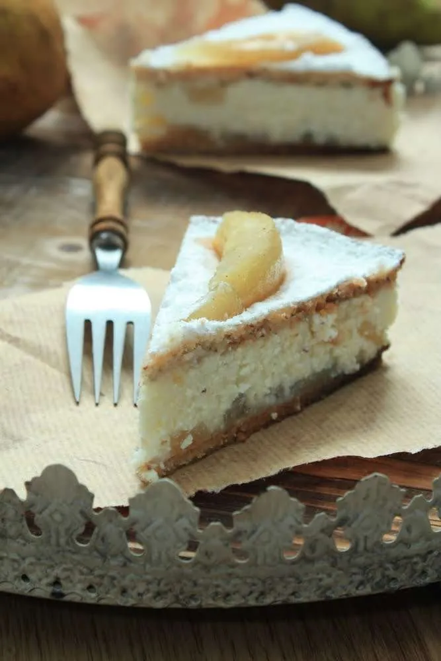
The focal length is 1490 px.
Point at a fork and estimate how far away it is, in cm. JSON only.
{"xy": [107, 279], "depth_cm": 49.3}
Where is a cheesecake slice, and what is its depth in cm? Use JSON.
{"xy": [258, 338], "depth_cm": 43.1}
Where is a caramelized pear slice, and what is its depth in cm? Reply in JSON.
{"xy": [242, 266], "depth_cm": 43.2}
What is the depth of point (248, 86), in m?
0.641
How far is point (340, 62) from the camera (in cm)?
63.8
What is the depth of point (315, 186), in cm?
59.0
